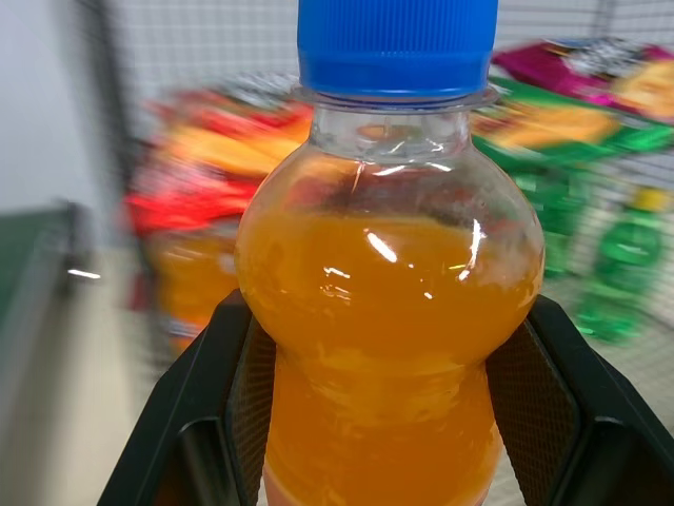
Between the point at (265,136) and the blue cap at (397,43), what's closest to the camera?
the blue cap at (397,43)
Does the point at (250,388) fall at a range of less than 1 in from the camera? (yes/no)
no
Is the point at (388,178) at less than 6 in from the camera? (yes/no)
yes
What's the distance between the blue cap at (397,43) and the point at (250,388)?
approx. 2.3 in
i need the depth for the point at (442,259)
approx. 2.6 in
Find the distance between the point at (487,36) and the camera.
approx. 2.4 in
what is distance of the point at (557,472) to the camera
approx. 2.5 in
